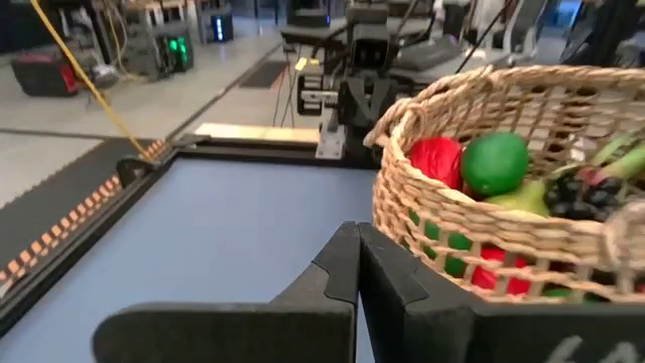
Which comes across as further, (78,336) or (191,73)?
(191,73)

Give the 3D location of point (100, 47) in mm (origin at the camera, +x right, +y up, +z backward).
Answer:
(-2798, 1702, -4012)

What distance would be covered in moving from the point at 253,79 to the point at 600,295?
4419 millimetres

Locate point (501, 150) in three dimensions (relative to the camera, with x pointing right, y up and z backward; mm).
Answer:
(189, 37, -348)

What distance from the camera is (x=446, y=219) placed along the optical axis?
0.808 feet

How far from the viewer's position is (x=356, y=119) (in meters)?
0.40

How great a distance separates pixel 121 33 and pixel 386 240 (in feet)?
17.07

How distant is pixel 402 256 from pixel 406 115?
28.3 centimetres

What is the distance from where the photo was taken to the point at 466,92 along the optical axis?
1.327 feet

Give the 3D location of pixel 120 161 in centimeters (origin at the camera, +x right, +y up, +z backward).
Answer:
(-36.4, 4.1, -57.6)

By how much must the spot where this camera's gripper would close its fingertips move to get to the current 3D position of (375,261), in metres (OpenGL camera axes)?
(0.002, 0.000, 0.031)

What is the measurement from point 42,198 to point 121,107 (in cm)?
164.5

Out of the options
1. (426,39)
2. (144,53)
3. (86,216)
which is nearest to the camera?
(426,39)

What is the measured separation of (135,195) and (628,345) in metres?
0.61

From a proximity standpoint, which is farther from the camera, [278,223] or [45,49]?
[45,49]

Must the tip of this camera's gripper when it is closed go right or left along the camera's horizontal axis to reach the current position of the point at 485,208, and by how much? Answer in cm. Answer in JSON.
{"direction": "right", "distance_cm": 10.0}

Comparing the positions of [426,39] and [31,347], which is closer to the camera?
[31,347]

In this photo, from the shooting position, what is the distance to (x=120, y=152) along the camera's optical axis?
2486mm

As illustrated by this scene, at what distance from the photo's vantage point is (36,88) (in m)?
3.44

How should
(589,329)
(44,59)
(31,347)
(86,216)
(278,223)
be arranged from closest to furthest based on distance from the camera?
(589,329) < (31,347) < (278,223) < (86,216) < (44,59)

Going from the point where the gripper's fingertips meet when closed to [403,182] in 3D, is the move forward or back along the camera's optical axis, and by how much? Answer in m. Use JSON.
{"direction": "forward", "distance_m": 0.164}

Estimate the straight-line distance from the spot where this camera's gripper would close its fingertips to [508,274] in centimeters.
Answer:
17.7

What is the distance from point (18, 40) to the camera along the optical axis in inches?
141.37

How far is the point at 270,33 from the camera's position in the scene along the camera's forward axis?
5864 millimetres

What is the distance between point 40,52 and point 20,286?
4.37m

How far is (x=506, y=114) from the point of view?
414 millimetres

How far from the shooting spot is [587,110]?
0.37 meters
